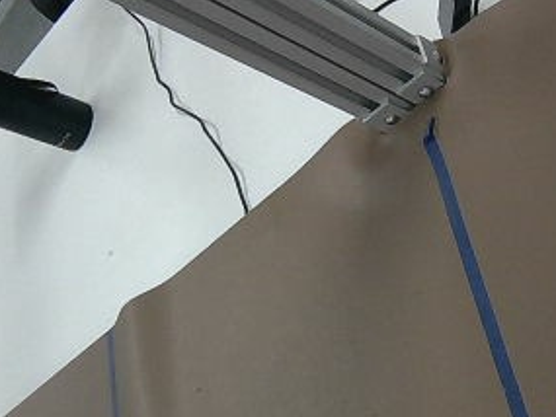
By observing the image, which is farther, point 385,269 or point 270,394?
point 270,394

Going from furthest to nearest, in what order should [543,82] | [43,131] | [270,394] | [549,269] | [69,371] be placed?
[43,131]
[69,371]
[270,394]
[543,82]
[549,269]

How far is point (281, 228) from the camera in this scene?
2.293ft

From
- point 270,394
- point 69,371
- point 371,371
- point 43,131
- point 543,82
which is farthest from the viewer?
point 43,131

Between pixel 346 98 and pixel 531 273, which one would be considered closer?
pixel 531 273

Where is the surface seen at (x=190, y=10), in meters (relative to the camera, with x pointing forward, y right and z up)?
(0.515, -0.049, 0.111)

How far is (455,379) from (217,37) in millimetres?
246

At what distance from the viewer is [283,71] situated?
1.853ft

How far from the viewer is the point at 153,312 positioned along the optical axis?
802mm

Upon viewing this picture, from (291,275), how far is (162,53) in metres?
0.568

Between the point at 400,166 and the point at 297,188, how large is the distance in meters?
0.110

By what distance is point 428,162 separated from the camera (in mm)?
593

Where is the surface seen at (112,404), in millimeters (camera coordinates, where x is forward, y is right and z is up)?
(823, -147, -175)

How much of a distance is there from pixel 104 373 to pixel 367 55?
0.433 meters

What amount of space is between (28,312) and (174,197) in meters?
0.343

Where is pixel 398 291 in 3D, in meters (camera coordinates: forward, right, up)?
(0.584, 0.079, -0.054)

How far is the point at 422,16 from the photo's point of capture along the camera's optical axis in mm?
796

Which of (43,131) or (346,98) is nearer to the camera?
(346,98)

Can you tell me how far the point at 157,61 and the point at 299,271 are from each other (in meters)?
0.574

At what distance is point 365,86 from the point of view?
1.928 feet

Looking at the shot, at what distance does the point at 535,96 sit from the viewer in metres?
0.537

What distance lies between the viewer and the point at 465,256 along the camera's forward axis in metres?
0.548

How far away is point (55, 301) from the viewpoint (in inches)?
47.22
